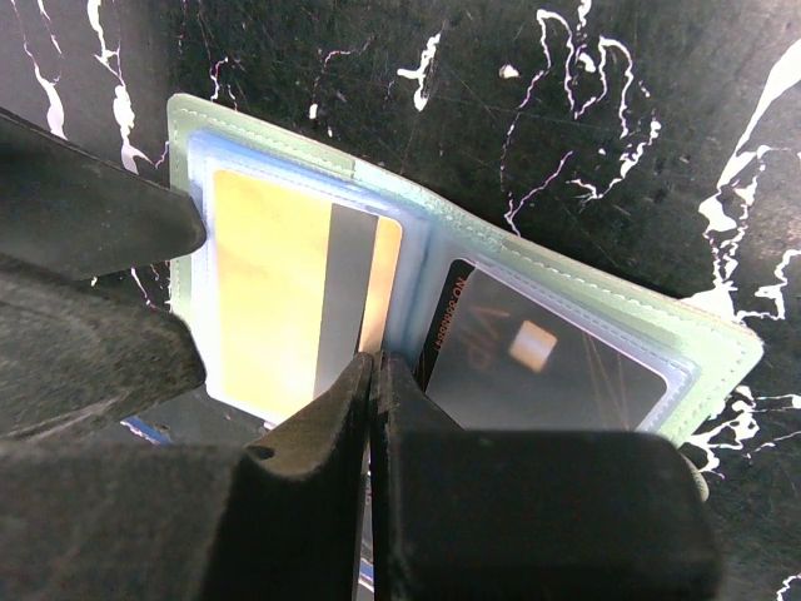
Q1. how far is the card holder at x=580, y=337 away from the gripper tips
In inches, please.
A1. 2.4 inches.

